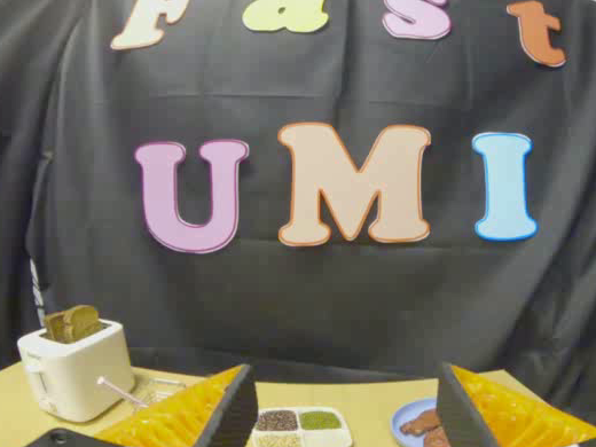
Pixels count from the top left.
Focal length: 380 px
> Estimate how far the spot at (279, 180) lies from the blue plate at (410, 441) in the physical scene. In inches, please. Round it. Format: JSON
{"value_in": 26}
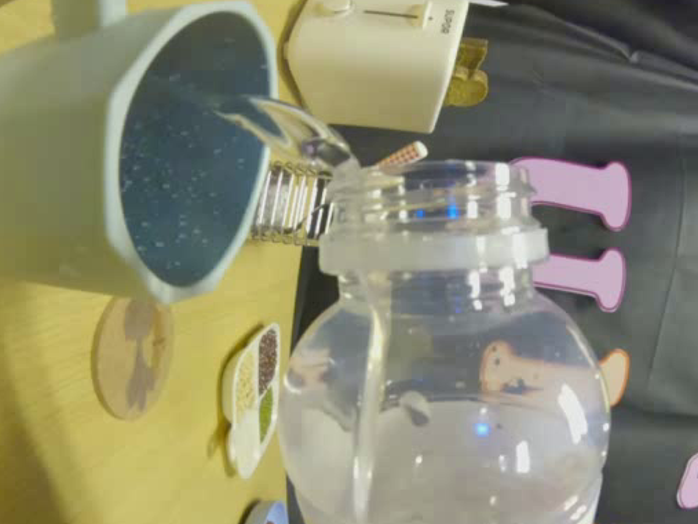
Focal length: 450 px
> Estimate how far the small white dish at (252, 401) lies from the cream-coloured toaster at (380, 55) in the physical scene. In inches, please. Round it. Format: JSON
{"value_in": 15}
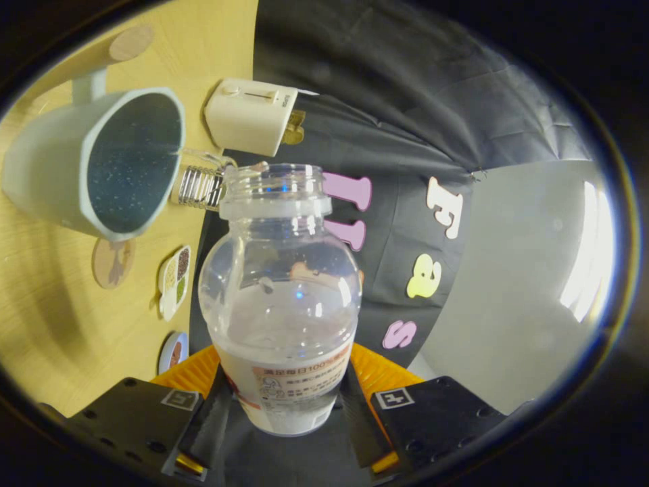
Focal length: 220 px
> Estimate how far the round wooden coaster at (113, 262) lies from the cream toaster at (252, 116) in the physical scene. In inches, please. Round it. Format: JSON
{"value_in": 13}
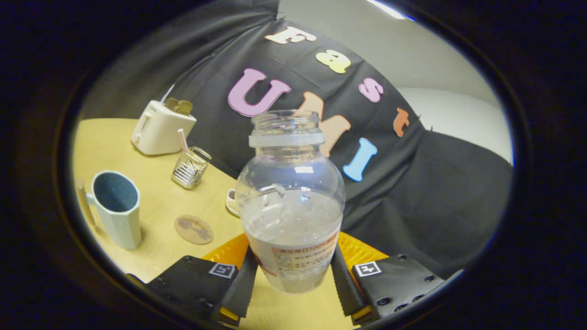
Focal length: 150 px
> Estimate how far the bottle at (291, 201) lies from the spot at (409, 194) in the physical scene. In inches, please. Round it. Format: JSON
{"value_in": 42}
